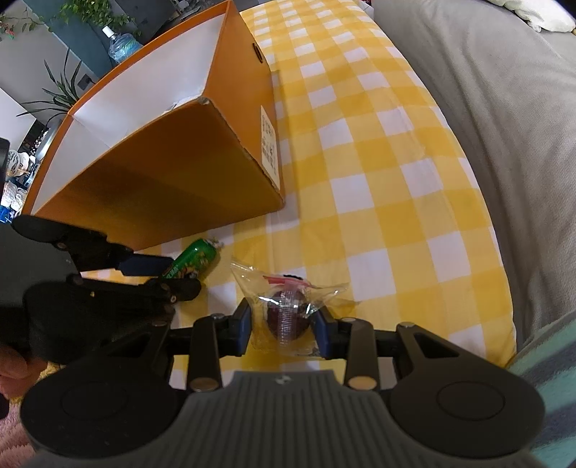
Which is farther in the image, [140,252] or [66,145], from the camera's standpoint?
[66,145]

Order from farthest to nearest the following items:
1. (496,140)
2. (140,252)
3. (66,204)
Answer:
(496,140) > (140,252) > (66,204)

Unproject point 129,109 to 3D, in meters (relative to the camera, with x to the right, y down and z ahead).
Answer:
(-0.219, -0.190, 0.303)

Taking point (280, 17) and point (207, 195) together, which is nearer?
point (207, 195)

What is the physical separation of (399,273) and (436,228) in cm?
4.0

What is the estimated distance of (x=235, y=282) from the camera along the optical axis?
19.9 cm

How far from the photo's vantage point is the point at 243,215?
209 mm

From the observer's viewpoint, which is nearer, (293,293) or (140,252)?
(293,293)

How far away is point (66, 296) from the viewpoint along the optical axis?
0.309 ft

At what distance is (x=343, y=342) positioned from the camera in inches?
3.63

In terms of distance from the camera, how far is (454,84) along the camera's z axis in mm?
337

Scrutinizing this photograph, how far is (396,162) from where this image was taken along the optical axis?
0.617 ft

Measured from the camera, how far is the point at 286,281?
13.3cm

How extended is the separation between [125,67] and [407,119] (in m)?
0.33

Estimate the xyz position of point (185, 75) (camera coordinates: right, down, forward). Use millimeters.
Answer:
(-124, -211, 276)

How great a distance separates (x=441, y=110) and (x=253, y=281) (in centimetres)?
49.6

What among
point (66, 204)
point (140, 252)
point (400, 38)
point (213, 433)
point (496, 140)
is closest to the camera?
point (213, 433)

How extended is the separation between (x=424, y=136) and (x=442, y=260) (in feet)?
0.34

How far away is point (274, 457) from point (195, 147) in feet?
0.47

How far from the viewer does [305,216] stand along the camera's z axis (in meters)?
0.20

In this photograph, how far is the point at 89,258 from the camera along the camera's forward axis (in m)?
0.15

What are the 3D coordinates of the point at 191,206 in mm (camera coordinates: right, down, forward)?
(-68, -27, 189)

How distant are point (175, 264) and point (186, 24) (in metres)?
0.26
